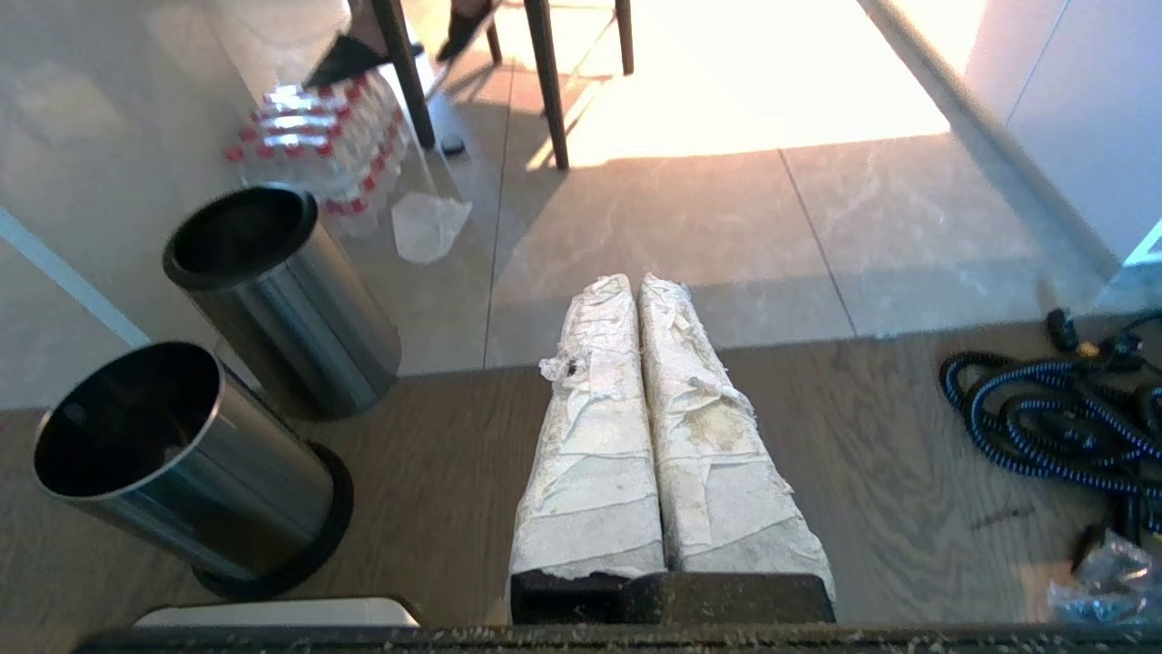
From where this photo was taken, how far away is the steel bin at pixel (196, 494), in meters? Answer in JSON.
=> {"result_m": 0.603}
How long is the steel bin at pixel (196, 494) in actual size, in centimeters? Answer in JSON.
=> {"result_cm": 36.6}
